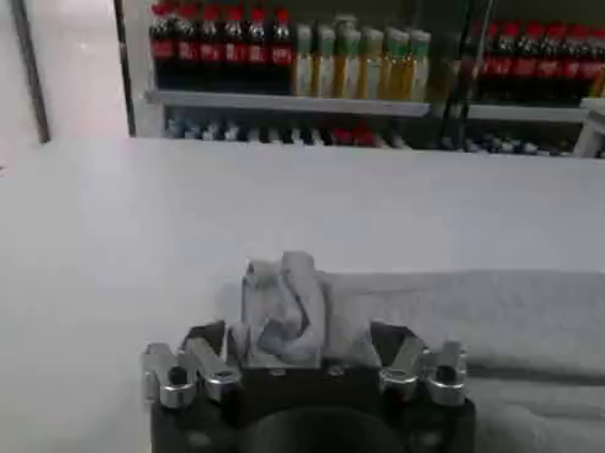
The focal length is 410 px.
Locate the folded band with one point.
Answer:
(509, 323)

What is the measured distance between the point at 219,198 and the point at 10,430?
0.890 feet

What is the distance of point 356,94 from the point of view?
1.298m

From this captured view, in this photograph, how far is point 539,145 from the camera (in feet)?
4.945

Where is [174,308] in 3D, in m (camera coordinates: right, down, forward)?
(-0.082, 0.053, 0.255)

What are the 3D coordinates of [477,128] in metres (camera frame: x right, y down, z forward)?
(0.644, -0.362, 1.552)

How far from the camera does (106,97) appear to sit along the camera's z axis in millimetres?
1823

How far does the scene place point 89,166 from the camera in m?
0.458

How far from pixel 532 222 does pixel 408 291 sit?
0.680 feet

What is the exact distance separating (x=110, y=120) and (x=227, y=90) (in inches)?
36.59

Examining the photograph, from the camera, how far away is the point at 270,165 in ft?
1.656

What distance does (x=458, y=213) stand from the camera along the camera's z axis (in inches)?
16.62

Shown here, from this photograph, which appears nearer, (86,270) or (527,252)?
(86,270)

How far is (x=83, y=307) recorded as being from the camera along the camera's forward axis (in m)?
0.248

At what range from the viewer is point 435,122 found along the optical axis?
1.297 meters

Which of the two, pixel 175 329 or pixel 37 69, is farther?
pixel 37 69

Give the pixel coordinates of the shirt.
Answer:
(285, 308)

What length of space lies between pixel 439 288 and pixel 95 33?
193.5 cm
